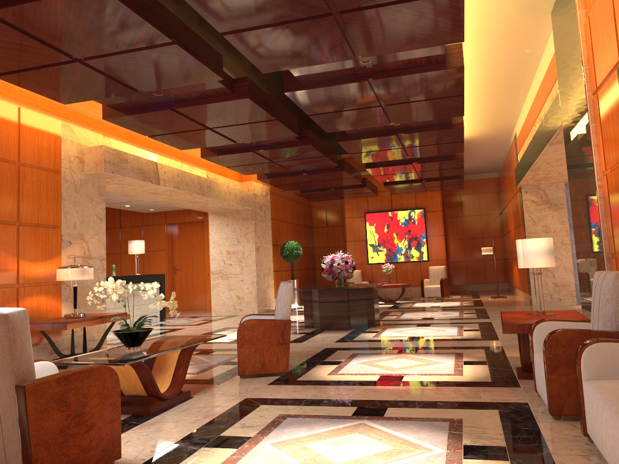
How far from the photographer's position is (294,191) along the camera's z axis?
15.7 metres

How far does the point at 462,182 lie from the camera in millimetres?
14995

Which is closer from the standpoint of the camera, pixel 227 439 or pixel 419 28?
pixel 227 439

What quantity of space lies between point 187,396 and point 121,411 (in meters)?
0.59

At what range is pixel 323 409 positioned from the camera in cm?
417

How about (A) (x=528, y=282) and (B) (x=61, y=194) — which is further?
(A) (x=528, y=282)

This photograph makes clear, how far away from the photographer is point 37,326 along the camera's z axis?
6585mm

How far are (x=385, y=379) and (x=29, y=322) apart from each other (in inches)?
177

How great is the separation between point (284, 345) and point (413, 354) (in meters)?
1.80

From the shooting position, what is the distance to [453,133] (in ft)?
30.4

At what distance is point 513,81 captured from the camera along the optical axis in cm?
943

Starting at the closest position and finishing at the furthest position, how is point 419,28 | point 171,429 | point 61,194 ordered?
point 171,429
point 419,28
point 61,194

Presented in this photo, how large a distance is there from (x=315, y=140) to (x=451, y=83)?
147 inches

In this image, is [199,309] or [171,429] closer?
[171,429]

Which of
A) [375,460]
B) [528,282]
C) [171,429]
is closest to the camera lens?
[375,460]

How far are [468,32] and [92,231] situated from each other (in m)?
6.33

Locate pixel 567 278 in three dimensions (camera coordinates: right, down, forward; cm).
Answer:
(575, 150, 1191)

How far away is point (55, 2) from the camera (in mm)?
4229

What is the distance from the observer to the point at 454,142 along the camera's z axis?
32.7ft

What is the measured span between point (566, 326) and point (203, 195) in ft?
28.0

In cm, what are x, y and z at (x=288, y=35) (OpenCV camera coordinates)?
(-20, -165, 503)

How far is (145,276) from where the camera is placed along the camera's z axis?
1241 centimetres

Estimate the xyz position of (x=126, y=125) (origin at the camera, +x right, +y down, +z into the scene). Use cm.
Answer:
(-266, -123, 776)
